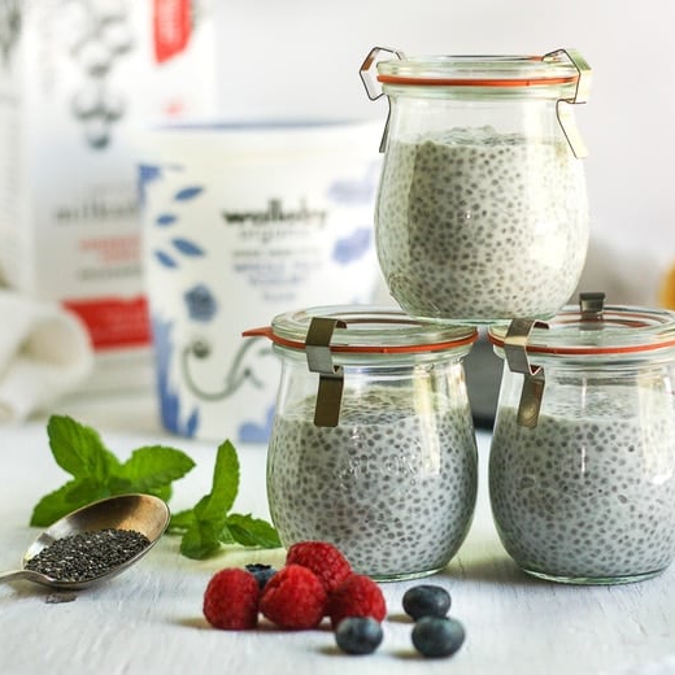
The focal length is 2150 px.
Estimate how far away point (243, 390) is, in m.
0.92
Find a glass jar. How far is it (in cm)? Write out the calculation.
Pixel: (595, 443)
Endpoints: (589, 583), (600, 297)
Apparent span = √((600 − 589)² + (583 − 297)²) = 286 px
True span ≈ 9.4 cm
Depth = focal length × true span ÷ apparent span = 2150 × 9.4 ÷ 286 = 70.7 cm
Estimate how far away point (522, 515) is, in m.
0.70
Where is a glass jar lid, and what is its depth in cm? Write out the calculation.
Pixel: (365, 331)
Endpoints: (245, 331), (477, 336)
Apparent span = √((477 − 245)² + (336 − 331)²) = 232 px
True span ≈ 7.7 cm
Depth = focal length × true span ÷ apparent span = 2150 × 7.7 ÷ 232 = 71.4 cm
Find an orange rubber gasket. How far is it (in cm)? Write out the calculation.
Pixel: (368, 348)
Endpoints: (243, 332), (471, 343)
Apparent span = √((471 − 243)² + (343 − 332)²) = 228 px
True span ≈ 7.8 cm
Depth = focal length × true span ÷ apparent span = 2150 × 7.8 ÷ 228 = 73.6 cm
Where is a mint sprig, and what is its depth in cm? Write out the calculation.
Pixel: (151, 480)
Endpoints: (52, 454), (275, 530)
Apparent span = √((275 − 52)² + (530 − 454)²) = 236 px
True span ≈ 8.6 cm
Depth = focal length × true span ÷ apparent span = 2150 × 8.6 ÷ 236 = 78.3 cm
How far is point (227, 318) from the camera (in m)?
0.92
